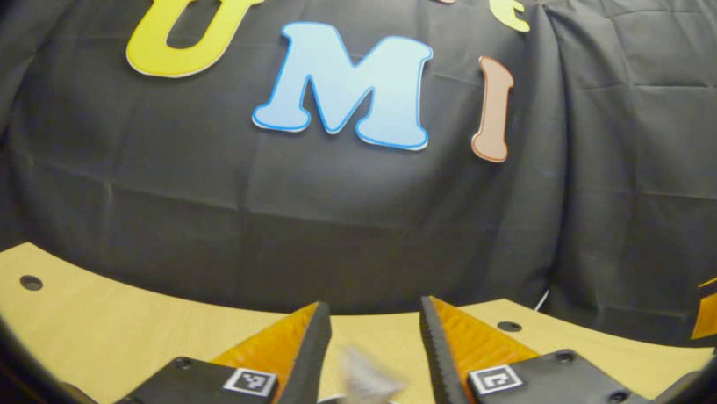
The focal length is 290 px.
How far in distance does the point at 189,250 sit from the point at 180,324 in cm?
25.9

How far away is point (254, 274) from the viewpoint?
0.616 meters

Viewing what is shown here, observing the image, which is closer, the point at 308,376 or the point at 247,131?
the point at 308,376

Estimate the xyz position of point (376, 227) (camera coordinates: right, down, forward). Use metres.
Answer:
(0.046, 0.075, 0.706)

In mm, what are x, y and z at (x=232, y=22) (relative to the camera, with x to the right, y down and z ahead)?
(-353, -533, 552)

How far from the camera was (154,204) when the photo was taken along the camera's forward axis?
0.531 m

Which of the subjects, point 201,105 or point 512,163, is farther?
point 512,163

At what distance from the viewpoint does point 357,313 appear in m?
0.702

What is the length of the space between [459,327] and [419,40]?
891 mm

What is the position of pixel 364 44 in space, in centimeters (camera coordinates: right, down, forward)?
(1.2, -49.6, 67.0)

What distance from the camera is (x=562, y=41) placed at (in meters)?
0.859

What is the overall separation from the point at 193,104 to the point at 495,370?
2.369ft

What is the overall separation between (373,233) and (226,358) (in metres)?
0.632

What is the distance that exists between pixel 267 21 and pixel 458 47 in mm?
620

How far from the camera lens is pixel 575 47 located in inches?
31.83

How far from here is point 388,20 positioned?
2.257 feet

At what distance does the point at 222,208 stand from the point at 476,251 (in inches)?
28.81

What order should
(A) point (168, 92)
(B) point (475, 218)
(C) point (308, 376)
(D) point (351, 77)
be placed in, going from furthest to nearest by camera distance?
(B) point (475, 218)
(D) point (351, 77)
(A) point (168, 92)
(C) point (308, 376)

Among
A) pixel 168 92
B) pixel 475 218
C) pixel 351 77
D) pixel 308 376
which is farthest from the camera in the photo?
pixel 475 218

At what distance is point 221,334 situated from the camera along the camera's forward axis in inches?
14.35

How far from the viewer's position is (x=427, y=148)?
29.35 inches

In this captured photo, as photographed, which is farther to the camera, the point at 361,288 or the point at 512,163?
the point at 512,163

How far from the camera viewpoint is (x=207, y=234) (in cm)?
57.8
